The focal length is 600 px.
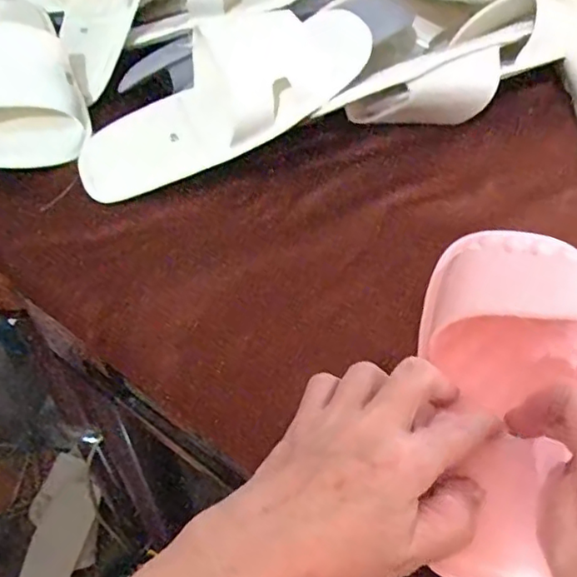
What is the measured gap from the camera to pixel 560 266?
0.389 metres

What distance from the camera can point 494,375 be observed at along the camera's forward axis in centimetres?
34.0

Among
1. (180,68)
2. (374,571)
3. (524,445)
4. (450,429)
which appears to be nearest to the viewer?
(374,571)

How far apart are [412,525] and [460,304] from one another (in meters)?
0.144

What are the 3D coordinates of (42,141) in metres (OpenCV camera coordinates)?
(-0.223, -0.133, 0.548)

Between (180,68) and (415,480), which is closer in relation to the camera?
(415,480)

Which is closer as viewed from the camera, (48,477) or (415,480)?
(415,480)

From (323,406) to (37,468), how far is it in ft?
3.422

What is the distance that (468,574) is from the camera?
10.34 inches

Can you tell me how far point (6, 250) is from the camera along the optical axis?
0.558m

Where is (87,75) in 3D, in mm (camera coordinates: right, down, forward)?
(-207, -219, 620)

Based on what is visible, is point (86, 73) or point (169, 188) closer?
point (169, 188)

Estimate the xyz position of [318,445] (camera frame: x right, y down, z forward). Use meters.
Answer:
(0.014, 0.071, 0.274)

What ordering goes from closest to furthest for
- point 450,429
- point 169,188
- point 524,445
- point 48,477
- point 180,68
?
1. point 450,429
2. point 524,445
3. point 169,188
4. point 180,68
5. point 48,477

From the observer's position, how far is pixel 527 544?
10.71 inches

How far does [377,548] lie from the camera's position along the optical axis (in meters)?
0.243

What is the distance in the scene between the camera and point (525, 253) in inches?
15.69

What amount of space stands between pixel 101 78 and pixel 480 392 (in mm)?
498

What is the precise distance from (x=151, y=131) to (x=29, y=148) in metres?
0.119

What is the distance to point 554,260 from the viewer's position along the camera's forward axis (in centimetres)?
39.4

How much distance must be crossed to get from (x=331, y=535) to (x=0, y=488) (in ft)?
3.598

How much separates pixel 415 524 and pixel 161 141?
37.5 cm

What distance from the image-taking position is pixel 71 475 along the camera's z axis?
1148 mm
